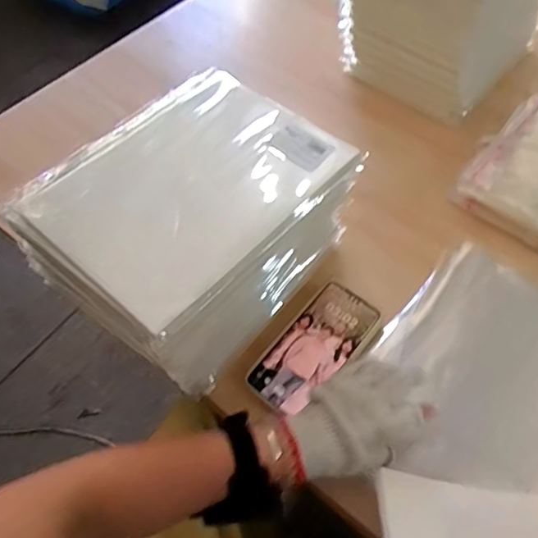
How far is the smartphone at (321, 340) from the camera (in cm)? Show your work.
Edges: (359, 296), (266, 403)
True span parallel to the image plane: about 15.9 cm
Span in pixels = sqrt((359 - 266)^2 + (403 - 296)^2) = 142 px
Focal length: about 530 px
Distance = focal length * true span / span in pixels = 530 * 15.9 / 142 = 59.3 cm
